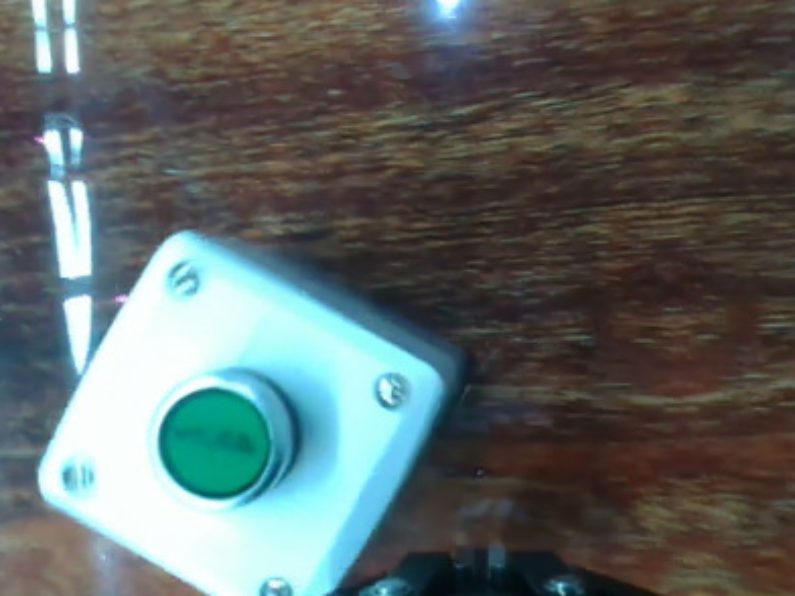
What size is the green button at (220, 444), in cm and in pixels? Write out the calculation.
Physical size ≈ 2.3 cm
Edges: (161, 444), (270, 444)
Size in the image = 270 - 161 = 109 px
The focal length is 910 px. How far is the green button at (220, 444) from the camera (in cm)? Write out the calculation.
Distance from the camera = focal length × physical size / size in the image = 910 × 2.3 / 109 = 19.2 cm
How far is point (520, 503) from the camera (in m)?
0.277
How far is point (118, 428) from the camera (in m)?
0.207
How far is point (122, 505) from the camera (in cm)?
20.8
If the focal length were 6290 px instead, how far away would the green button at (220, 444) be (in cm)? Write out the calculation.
Distance from the camera = focal length × physical size / size in the image = 6290 × 2.3 / 109 = 132.7 cm
